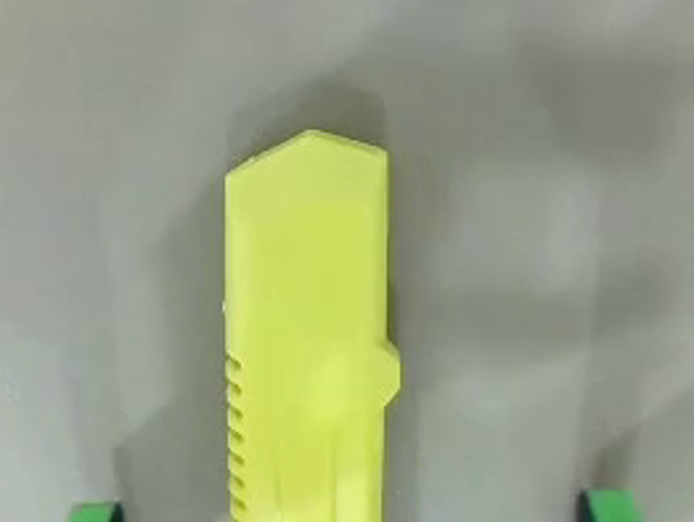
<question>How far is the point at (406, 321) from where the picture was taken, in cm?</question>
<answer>14.1 centimetres</answer>
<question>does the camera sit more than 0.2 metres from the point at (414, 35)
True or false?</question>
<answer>False</answer>
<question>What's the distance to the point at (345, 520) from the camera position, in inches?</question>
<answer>5.6 inches</answer>
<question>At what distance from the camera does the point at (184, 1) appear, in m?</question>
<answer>0.127 metres</answer>
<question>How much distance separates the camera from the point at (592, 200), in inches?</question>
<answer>5.3 inches</answer>
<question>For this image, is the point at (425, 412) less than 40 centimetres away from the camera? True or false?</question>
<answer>True</answer>
